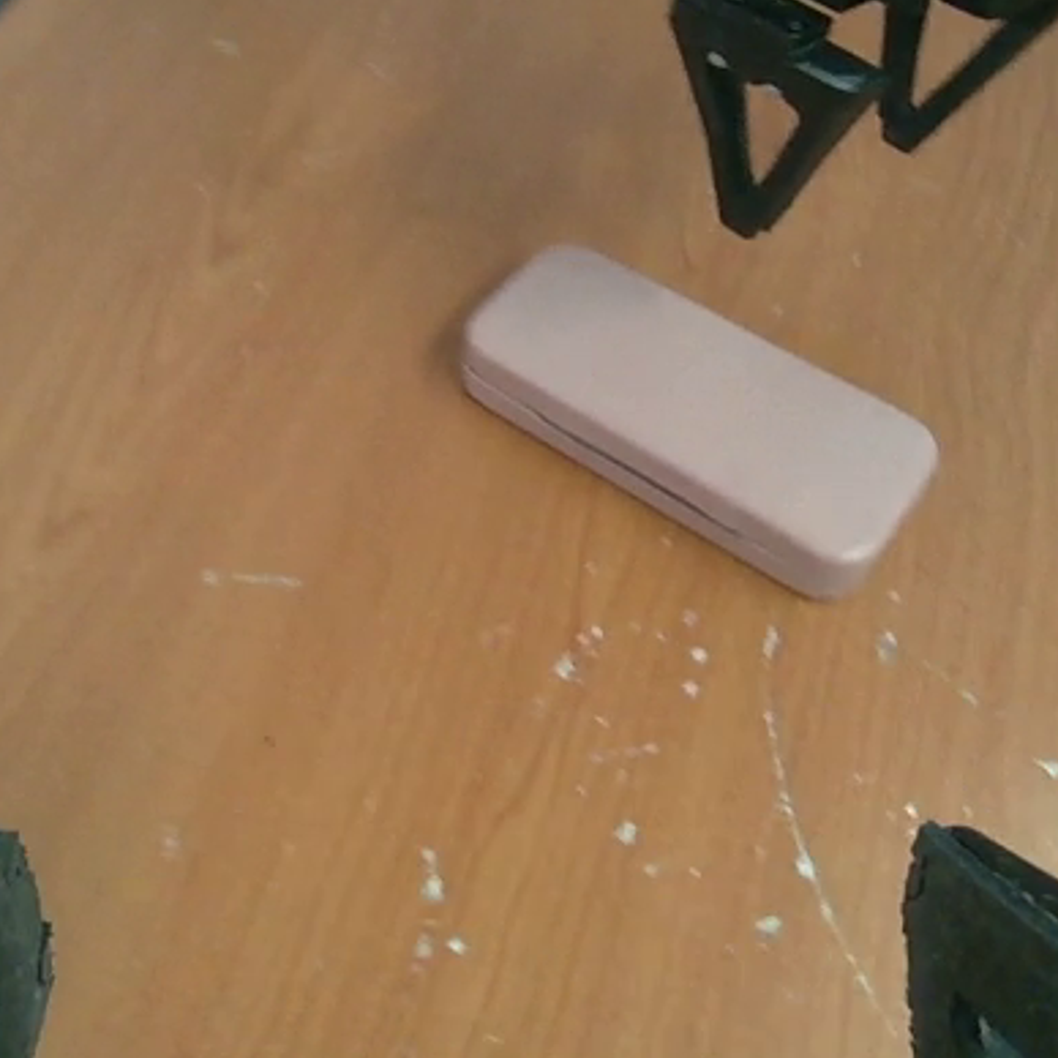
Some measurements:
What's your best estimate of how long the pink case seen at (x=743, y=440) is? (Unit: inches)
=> 6.4 in
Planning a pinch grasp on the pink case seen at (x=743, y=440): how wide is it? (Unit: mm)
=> 71 mm
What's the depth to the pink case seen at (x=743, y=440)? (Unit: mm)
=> 357 mm
